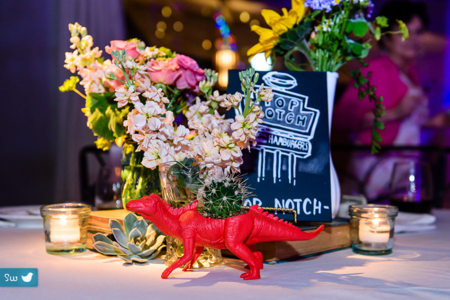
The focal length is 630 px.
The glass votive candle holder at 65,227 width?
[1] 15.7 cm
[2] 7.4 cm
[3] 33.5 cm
2
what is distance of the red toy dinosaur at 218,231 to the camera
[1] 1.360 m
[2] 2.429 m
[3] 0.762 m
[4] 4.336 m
3
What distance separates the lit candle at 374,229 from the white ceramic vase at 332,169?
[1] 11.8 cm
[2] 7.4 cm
1
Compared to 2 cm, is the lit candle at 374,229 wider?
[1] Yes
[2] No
1
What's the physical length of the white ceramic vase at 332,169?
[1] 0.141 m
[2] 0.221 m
2
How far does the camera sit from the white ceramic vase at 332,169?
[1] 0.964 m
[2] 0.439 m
1
